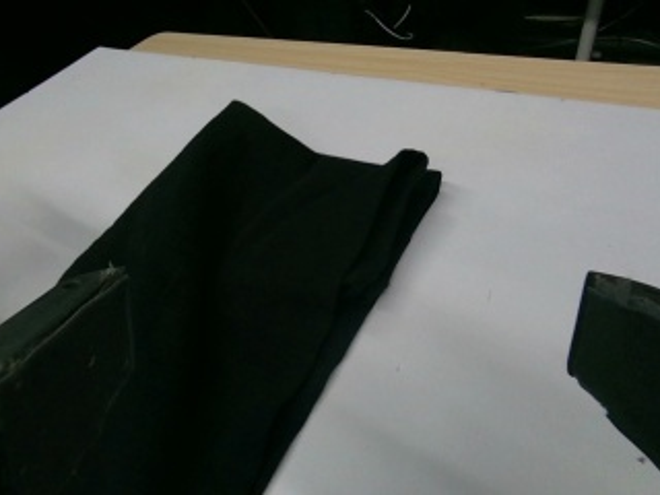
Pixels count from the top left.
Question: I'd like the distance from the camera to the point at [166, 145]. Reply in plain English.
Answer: In this image, the depth of the point at [166, 145] is roughly 39.5 cm.

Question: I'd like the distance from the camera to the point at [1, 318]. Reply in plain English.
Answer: In this image, the depth of the point at [1, 318] is roughly 28.2 cm.

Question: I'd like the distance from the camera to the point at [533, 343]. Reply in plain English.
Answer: In this image, the depth of the point at [533, 343] is roughly 20.7 cm.

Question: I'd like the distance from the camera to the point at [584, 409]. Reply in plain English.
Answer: In this image, the depth of the point at [584, 409] is roughly 18.4 cm.

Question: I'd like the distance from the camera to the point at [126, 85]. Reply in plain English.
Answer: In this image, the depth of the point at [126, 85] is roughly 50.8 cm.

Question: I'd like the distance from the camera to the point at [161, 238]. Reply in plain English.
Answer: In this image, the depth of the point at [161, 238] is roughly 26.7 cm.

